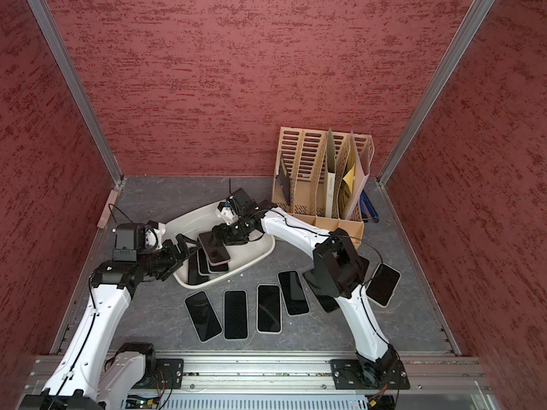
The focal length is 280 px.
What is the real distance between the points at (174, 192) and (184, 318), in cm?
53.0
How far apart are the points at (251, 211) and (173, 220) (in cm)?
36.8
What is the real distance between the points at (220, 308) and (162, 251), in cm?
30.3
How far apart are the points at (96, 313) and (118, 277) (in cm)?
7.4
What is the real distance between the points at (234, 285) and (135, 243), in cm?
41.8
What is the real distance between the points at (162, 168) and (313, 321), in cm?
86.4
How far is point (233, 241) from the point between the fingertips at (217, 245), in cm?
10.5
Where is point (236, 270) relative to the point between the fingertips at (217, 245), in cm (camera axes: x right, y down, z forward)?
6.6, 6.9, -7.2
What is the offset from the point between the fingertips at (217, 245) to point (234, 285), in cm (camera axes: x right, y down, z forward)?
5.8, 13.0, -2.2
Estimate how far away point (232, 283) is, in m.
0.93
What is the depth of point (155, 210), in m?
1.12
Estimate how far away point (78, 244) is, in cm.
98.5
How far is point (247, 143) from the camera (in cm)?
112.9
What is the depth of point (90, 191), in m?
1.05
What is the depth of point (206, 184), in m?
1.22
